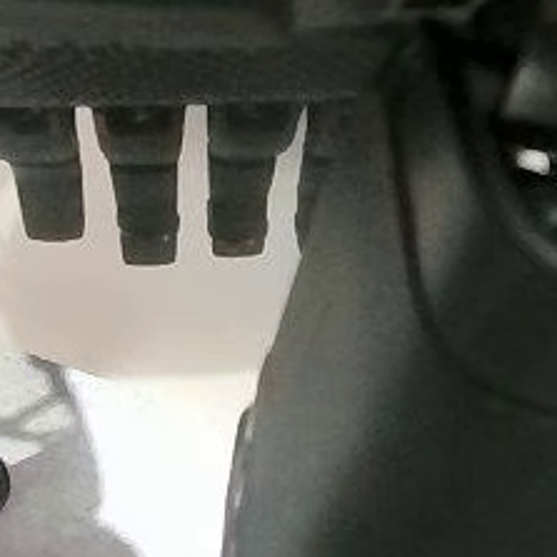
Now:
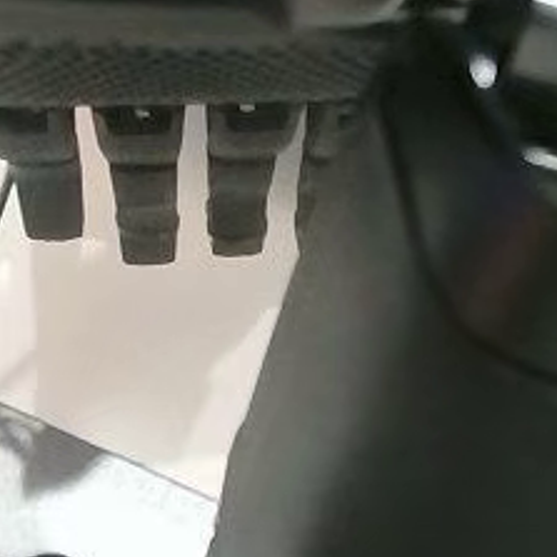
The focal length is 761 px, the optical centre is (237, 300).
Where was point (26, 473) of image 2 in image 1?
out of view
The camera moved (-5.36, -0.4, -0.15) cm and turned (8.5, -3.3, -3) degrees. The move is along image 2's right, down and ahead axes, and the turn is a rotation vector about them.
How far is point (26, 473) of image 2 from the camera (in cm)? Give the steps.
Match in image 1: out of view, so can't triangulate
Estimated depth ≈ 62.1 cm
